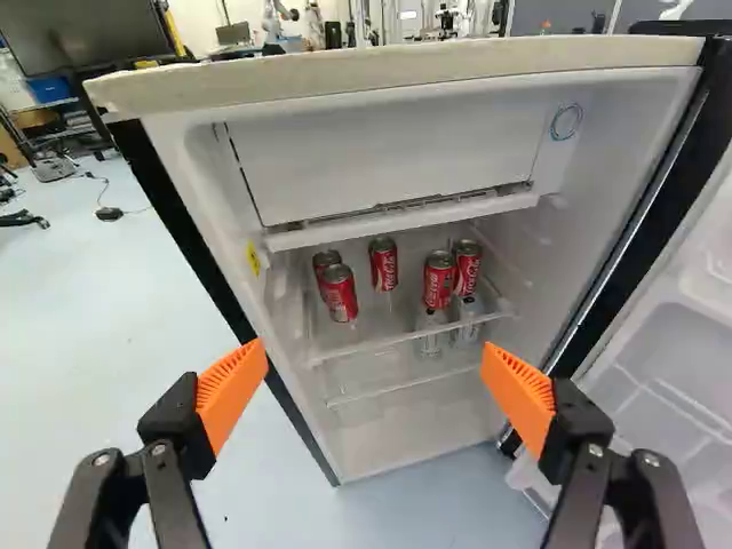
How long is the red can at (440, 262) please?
About 0.109 meters
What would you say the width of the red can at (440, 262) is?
About 0.049 meters
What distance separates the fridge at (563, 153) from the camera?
About 0.331 meters
